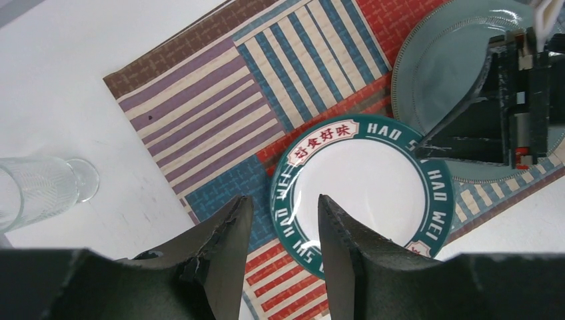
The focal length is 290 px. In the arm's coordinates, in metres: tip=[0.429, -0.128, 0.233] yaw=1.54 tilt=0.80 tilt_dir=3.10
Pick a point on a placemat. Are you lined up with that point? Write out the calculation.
Placemat: pixel (277, 66)
Spot straight below the gripper: (282, 165)
Offset right in the image ≈ -0.007 m
Offset up in the image ≈ 0.119 m
Image right, in the arm's axes = (cos(yaw), sin(yaw)) = (cos(1.54), sin(1.54)) = (0.031, 1.000)
Image up, in the arm's axes = (-sin(yaw), cos(yaw)) = (-1.000, 0.031)
Move = offset right · image right + offset up · image up = -0.007 · (0.031, 1.000) + 0.119 · (-1.000, 0.031) = (-0.119, -0.003) m
Goal = tip + move = (0.429, -0.128) + (-0.119, -0.003) = (0.310, -0.131) m
Distance to move = √((-0.119)² + (-0.003)²) = 0.119 m
Lined up (within 0.02 m)? 0.119 ≥ 0.02, so no
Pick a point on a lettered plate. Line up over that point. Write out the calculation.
Lettered plate: pixel (350, 161)
Spot straight below the gripper: (282, 165)
Offset right in the image ≈ 0.082 m
Offset up in the image ≈ 0.005 m
Image right, in the arm's axes = (cos(yaw), sin(yaw)) = (cos(1.54), sin(1.54)) = (0.031, 1.000)
Image up, in the arm's axes = (-sin(yaw), cos(yaw)) = (-1.000, 0.031)
Move = offset right · image right + offset up · image up = 0.082 · (0.031, 1.000) + 0.005 · (-1.000, 0.031) = (-0.002, 0.082) m
Goal = tip + move = (0.429, -0.128) + (-0.002, 0.082) = (0.427, -0.046) m
Distance to move = √((-0.002)² + 0.082²) = 0.082 m
Lined up to begin with (within 0.02 m)? 0.082 ≥ 0.02, so no
